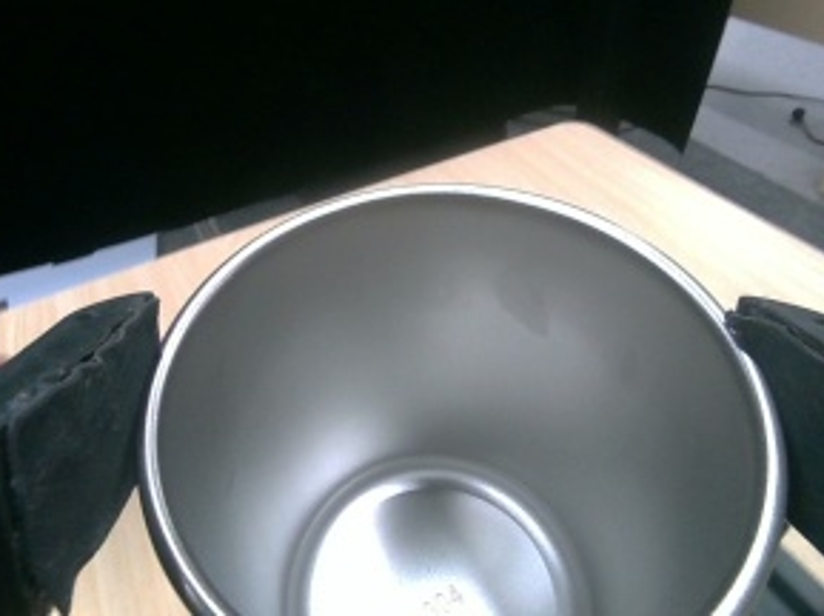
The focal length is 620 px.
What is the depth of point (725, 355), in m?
0.087
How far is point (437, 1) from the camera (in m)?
1.132
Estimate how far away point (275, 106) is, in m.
1.079
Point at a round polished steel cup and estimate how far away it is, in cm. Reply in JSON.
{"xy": [460, 423], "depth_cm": 12.1}
